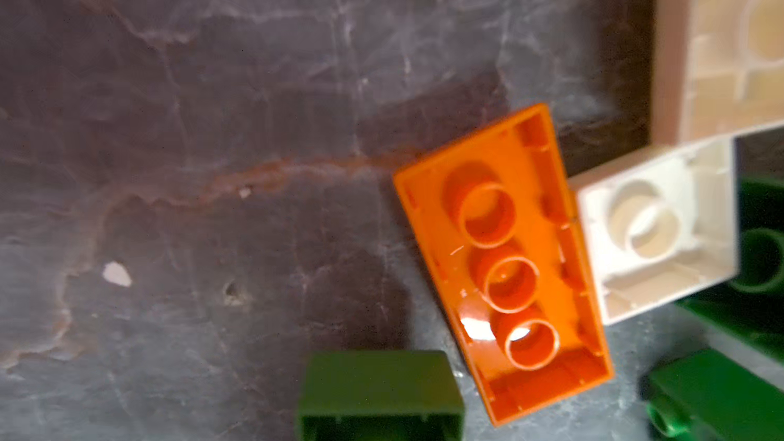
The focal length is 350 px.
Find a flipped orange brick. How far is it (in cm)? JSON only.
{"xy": [484, 195], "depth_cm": 7.6}
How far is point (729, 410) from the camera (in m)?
0.085
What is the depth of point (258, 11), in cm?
7.2
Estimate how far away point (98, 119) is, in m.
0.076
